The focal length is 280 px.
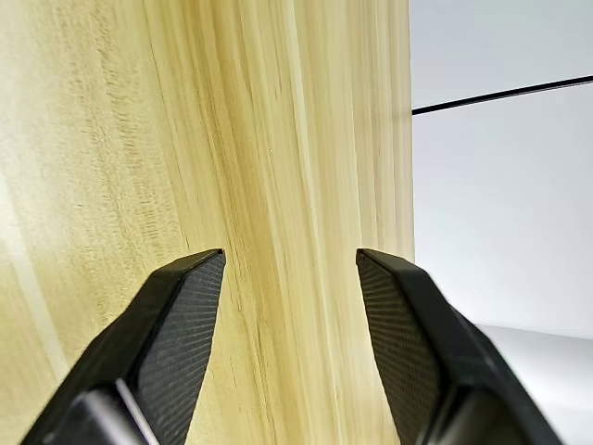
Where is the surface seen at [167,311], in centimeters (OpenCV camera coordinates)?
(-2.8, 1.6, 6.2)

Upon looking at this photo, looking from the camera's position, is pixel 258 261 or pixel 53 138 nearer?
pixel 53 138

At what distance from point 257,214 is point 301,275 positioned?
0.260 feet

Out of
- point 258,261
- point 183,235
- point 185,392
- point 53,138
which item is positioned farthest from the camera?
point 258,261

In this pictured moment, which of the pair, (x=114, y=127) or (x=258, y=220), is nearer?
(x=114, y=127)

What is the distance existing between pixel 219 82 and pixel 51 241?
0.404 feet

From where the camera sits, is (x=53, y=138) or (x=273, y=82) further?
(x=273, y=82)

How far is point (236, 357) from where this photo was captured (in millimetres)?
178

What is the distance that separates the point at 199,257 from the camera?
0.289 feet

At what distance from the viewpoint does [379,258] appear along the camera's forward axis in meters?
0.083

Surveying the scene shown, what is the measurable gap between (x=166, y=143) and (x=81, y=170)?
1.61 inches

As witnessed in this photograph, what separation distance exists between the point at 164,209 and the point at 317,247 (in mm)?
168

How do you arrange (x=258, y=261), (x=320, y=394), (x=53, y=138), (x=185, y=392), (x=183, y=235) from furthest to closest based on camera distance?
1. (x=320, y=394)
2. (x=258, y=261)
3. (x=183, y=235)
4. (x=53, y=138)
5. (x=185, y=392)

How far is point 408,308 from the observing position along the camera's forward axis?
6.2 centimetres

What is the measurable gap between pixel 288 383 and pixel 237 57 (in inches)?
9.49

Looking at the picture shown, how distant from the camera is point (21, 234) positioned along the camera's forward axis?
8.8 cm

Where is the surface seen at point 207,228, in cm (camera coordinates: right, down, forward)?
(-4.9, -0.5, 15.7)

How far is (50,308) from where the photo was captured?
0.094 meters

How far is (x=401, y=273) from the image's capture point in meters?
0.069

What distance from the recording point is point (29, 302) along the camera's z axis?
0.294 ft

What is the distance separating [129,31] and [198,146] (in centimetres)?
5.4

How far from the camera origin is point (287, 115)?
0.228 m

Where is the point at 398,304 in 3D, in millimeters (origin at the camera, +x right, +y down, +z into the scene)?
(24, 15, 65)
